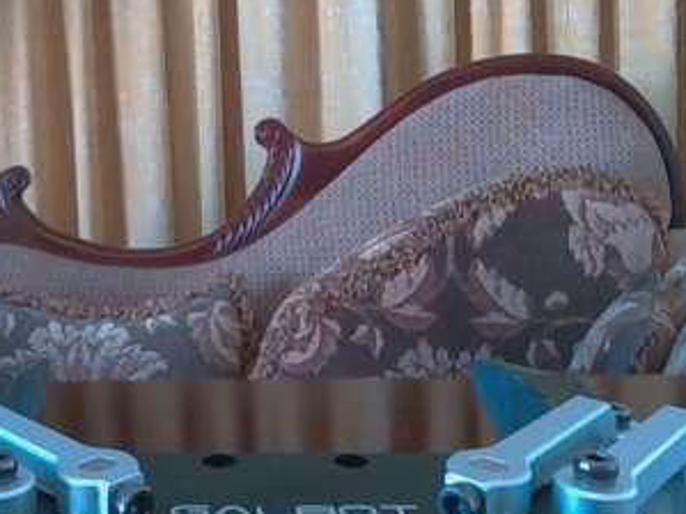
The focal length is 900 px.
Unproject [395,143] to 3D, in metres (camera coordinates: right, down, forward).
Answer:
(0.104, -0.234, 1.849)

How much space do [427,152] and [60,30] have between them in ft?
3.71

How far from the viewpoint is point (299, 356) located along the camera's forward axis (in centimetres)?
160.0

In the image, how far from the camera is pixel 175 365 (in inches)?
63.56

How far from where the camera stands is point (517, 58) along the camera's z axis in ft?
6.14

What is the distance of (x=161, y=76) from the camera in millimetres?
2339

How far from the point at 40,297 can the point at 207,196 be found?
748 mm

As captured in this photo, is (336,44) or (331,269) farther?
(336,44)

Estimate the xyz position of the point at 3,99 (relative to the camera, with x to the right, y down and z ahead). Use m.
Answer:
(-0.932, -0.431, 2.352)

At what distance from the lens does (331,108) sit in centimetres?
235.0

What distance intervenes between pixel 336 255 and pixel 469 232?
0.994 feet

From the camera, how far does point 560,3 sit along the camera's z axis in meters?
2.38

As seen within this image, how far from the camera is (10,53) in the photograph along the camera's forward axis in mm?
2324

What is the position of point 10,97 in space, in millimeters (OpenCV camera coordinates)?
(-910, -435, 2345)

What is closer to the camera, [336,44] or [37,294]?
[37,294]

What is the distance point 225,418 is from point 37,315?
1156 millimetres

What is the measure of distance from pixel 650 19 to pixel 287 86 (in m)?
0.94

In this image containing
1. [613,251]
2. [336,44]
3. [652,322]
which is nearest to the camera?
[652,322]

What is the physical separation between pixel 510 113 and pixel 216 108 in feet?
2.85

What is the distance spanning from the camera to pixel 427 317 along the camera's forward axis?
1610 millimetres

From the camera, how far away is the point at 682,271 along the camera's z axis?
1599 millimetres

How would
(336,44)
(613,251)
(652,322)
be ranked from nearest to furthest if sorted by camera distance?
(652,322)
(613,251)
(336,44)
